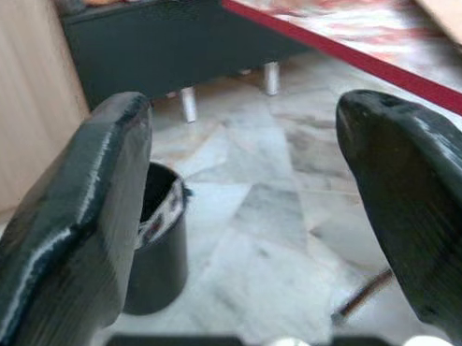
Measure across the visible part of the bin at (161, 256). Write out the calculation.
Actual size ≈ 33.2 cm
Edge pixels: (152, 312), (176, 172)
Apparent size = √((176 - 152)² + (312 - 172)²) = 142 px
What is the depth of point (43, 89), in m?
1.00
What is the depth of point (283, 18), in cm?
44.9
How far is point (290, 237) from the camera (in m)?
1.02
